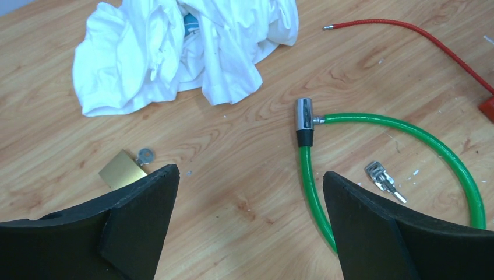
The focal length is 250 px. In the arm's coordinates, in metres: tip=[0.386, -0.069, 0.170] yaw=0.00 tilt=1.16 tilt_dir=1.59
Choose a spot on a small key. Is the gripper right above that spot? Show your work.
Small key: pixel (146, 154)
Spot straight below the gripper: (258, 195)
Error right in the image ~ -0.137 m
Error up in the image ~ 0.046 m
Image right, in the arm's axes = (cos(yaw), sin(yaw)) = (cos(0.00), sin(0.00)) = (1.000, 0.000)
Image up, in the arm's axes = (-sin(yaw), cos(yaw)) = (0.000, 1.000)
Move = error right * image right + error up * image up = -0.137 * (1.000, 0.000) + 0.046 * (0.000, 1.000) = (-0.137, 0.046) m
Goal = tip + move = (0.386, -0.069) + (-0.137, 0.046) = (0.249, -0.023) m
Length of the move = sqrt((-0.137)**2 + 0.046**2) = 0.145 m
Lined up (within 0.02 m)? 0.145 >= 0.02, so no
